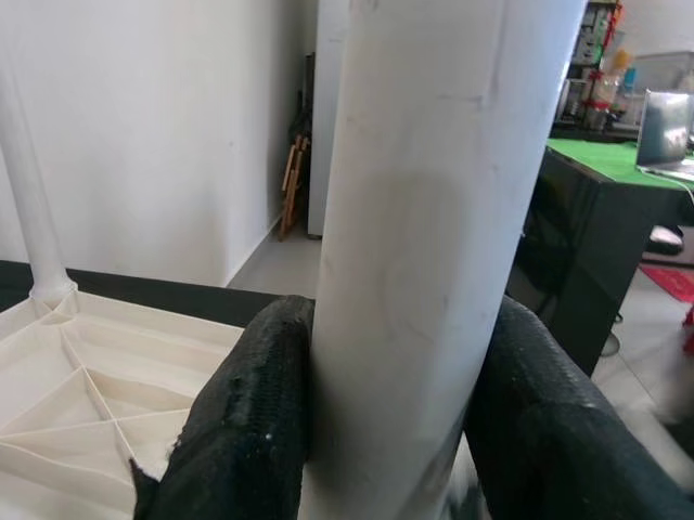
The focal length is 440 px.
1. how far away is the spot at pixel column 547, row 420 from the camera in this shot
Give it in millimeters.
57 mm
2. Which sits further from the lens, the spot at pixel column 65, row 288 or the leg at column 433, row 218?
the spot at pixel column 65, row 288
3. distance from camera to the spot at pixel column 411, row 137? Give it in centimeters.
6 cm
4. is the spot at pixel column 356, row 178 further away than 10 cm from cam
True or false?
false
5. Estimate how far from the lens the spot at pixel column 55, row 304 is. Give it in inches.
21 in
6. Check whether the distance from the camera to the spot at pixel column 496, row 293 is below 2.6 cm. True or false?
false
